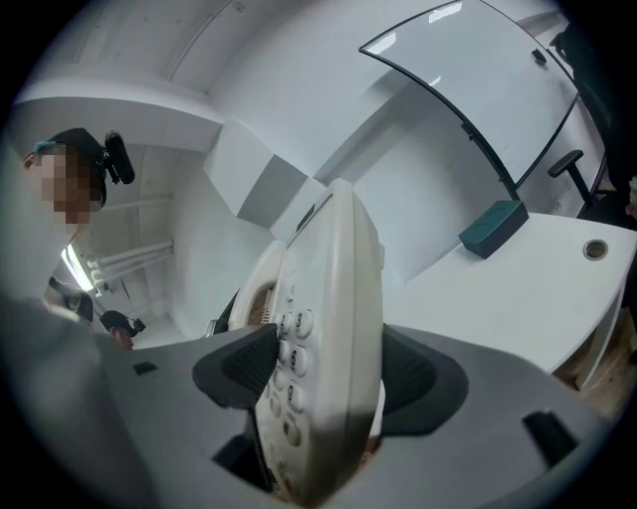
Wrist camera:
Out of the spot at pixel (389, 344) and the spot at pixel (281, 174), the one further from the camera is the spot at pixel (281, 174).
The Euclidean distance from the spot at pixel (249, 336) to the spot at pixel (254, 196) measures 30.3 inches.
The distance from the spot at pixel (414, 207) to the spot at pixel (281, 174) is 27.9 inches.
